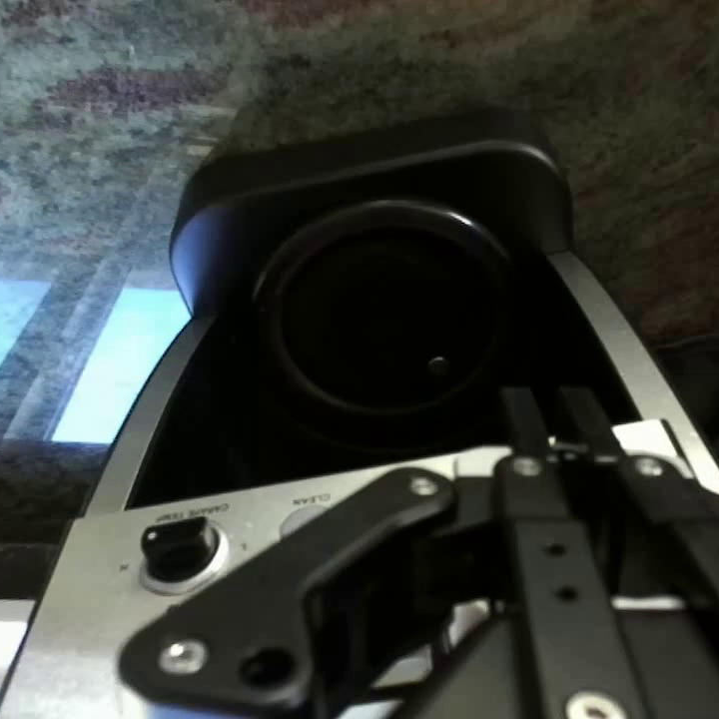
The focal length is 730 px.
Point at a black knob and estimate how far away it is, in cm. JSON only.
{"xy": [178, 542], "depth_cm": 18.3}
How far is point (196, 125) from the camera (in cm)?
35.5
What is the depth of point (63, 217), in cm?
37.9
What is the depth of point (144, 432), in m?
0.266
